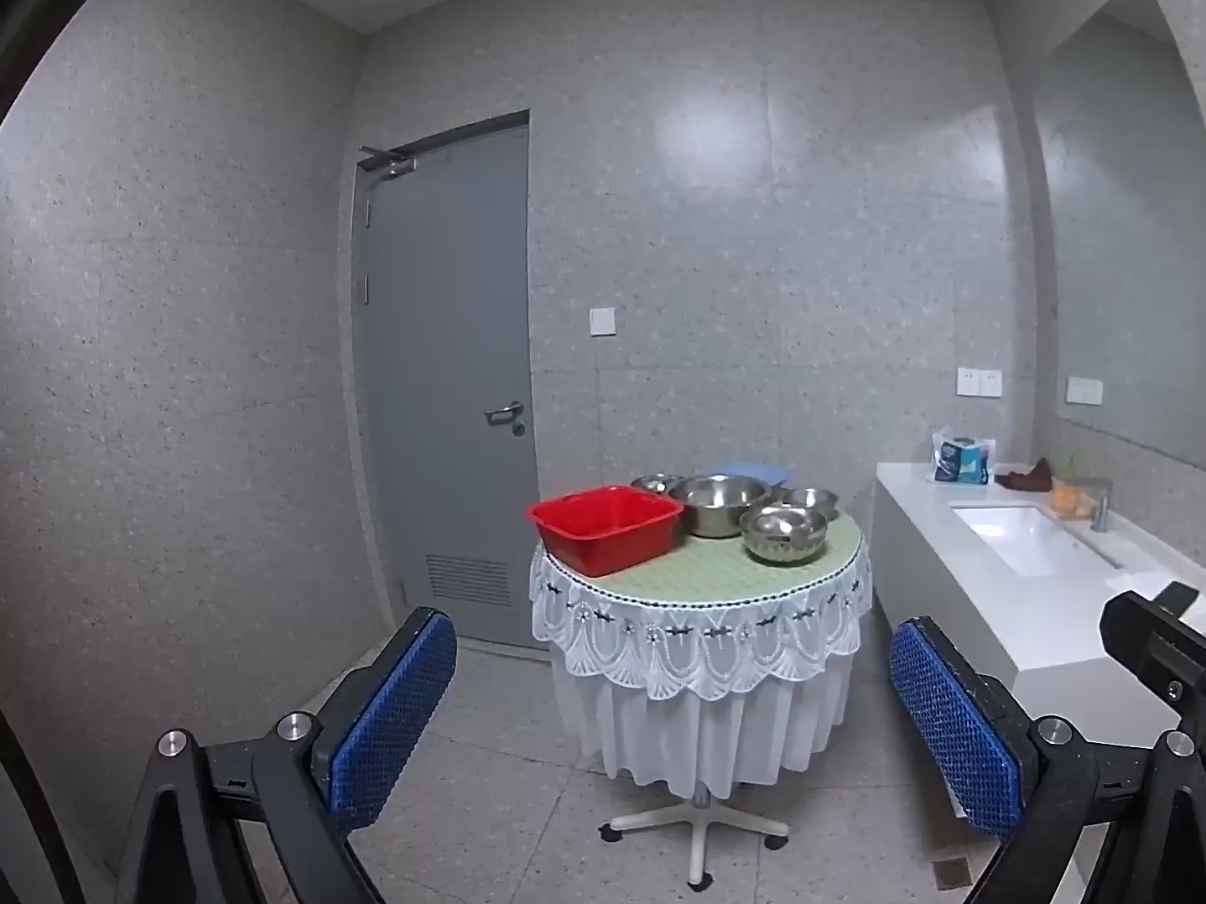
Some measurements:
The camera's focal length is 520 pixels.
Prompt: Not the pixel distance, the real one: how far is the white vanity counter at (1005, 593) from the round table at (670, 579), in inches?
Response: Somewhere around 23.2 inches.

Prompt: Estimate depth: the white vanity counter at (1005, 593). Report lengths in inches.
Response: 29.9 inches or so.

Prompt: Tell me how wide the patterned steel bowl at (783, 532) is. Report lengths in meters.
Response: It's about 0.143 meters across.

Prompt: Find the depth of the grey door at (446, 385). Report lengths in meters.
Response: 1.879 meters, roughly.

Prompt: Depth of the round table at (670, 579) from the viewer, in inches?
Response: The camera is 31.1 inches from the round table at (670, 579).

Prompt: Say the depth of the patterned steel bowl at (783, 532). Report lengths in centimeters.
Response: That's 82.2 centimeters.

